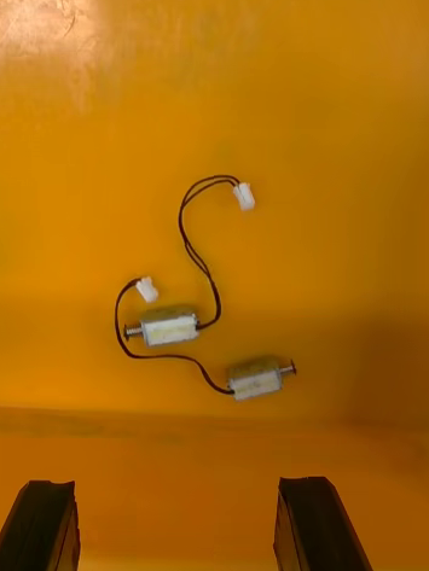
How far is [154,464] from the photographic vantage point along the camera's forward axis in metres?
0.187

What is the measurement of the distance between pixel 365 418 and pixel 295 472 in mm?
45

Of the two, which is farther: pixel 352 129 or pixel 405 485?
pixel 405 485

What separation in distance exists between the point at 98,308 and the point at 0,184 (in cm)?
5.8

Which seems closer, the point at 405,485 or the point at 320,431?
the point at 405,485

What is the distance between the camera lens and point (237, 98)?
0.157m

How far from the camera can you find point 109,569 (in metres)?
0.151

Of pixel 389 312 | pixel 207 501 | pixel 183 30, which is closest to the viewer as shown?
pixel 183 30

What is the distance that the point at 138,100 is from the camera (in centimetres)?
15.4

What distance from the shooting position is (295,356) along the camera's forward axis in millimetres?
200

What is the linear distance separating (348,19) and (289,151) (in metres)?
0.044

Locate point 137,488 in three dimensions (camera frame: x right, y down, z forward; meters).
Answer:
(-0.029, 0.075, 0.176)

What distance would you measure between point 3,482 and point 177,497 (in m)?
0.064

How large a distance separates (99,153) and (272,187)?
6.2 cm

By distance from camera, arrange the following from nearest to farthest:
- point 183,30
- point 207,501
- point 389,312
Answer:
1. point 183,30
2. point 207,501
3. point 389,312

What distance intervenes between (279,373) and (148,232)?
0.078 m

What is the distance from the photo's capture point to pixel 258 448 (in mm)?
202

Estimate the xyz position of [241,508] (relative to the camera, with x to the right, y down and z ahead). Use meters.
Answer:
(0.009, 0.081, 0.174)

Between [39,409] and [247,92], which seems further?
[39,409]

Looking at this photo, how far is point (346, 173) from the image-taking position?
17.1cm

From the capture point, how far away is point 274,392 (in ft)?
0.679

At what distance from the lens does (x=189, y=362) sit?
0.648 feet

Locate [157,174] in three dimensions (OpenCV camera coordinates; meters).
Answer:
(-0.020, -0.039, 0.165)
